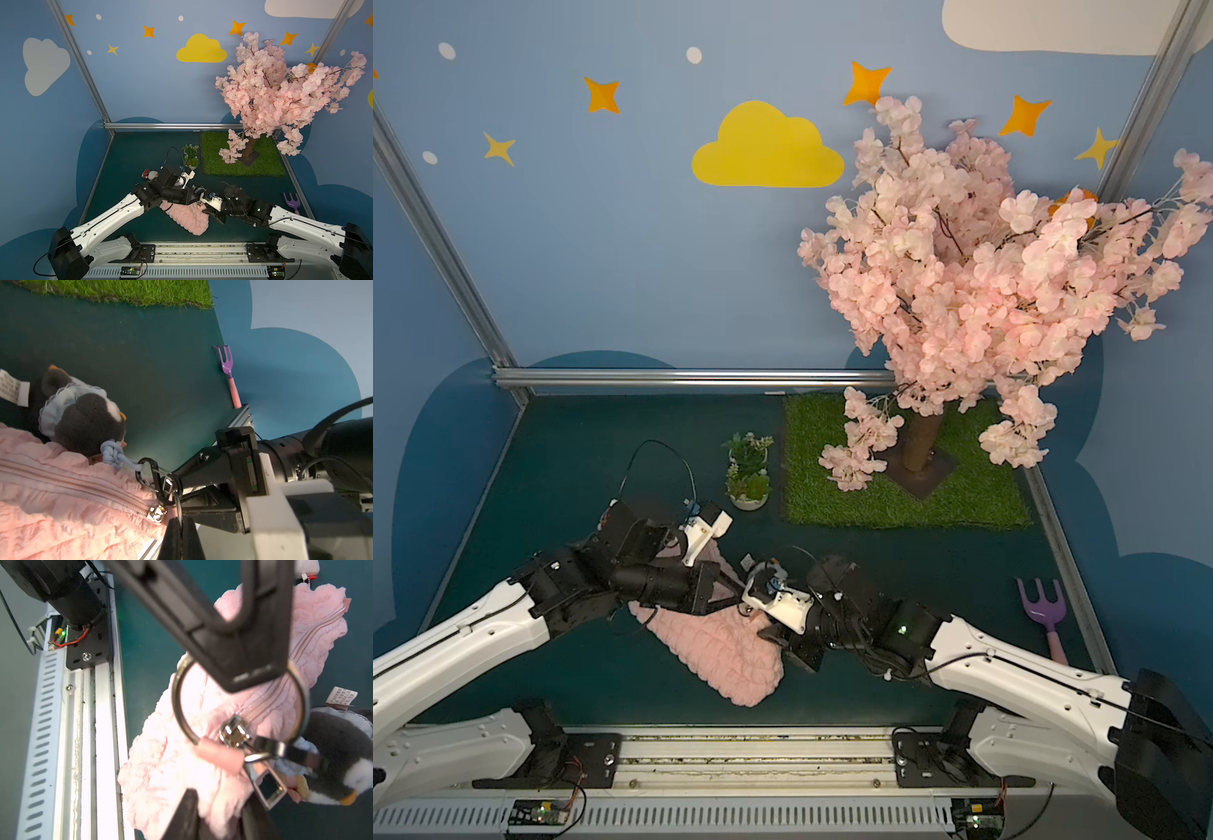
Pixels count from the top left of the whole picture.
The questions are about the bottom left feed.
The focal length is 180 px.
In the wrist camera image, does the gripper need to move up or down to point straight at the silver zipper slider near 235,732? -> up
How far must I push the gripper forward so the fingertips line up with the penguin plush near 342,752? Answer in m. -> 0.049
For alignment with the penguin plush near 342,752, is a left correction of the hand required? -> No
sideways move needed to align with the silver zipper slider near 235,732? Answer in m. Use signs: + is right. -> 0.005
